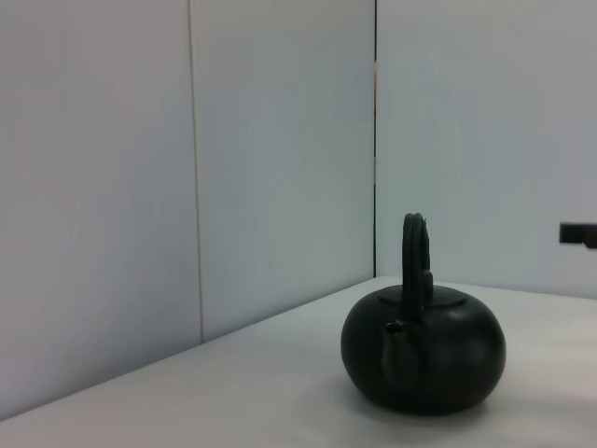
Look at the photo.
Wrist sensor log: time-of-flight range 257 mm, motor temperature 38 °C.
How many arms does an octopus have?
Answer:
Eight arms
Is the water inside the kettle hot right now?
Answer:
I can't tell from the photo whether there is any water in it or how hot it would be.
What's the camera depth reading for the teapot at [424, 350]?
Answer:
approx. 16.4 inches
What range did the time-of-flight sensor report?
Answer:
The time-of-flight sensor reported 257 mm.
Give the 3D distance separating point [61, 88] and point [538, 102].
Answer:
approx. 24.1 inches
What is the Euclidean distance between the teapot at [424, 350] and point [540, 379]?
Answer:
approx. 6.6 inches
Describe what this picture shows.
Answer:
A dark, rounded kettle with an upright handle sits on a white surface in front of plain pale panels, with part of a dark object at the right edge.
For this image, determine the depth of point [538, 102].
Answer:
approx. 30.9 inches
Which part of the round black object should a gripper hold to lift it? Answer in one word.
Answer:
Handle
